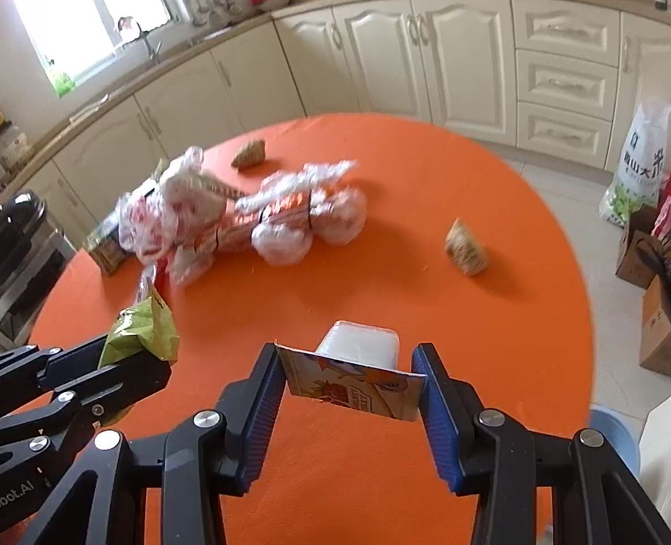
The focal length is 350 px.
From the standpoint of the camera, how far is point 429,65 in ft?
3.81

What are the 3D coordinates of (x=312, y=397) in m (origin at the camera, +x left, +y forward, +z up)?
(0.008, 0.121, -0.045)

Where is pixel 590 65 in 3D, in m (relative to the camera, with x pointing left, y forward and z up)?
(-0.830, 0.755, 0.671)

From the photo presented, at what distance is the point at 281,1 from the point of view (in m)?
1.65

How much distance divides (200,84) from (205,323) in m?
1.41

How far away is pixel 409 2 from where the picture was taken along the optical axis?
98.2 cm

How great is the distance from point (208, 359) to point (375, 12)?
141.7 cm

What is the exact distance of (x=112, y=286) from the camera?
296mm

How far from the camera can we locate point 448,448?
0.236ft

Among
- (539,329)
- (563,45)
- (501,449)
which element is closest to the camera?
(501,449)

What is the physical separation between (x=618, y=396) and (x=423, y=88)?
1.30m

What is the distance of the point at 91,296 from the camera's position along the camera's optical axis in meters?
0.30

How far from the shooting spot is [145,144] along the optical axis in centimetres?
117.7

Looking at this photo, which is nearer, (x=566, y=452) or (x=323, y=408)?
(x=566, y=452)

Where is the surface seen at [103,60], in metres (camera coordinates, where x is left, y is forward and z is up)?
(1.280, 1.320, 1.142)

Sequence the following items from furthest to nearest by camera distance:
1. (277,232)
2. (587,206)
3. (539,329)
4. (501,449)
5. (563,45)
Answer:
(587,206), (563,45), (277,232), (539,329), (501,449)

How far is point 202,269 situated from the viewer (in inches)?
10.07

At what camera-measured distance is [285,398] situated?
6.95 inches

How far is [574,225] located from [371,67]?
1047mm

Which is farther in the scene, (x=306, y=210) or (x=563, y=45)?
(x=563, y=45)

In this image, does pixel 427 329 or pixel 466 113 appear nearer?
pixel 427 329

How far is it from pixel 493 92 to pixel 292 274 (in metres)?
1.25

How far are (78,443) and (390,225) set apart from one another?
22.2 cm
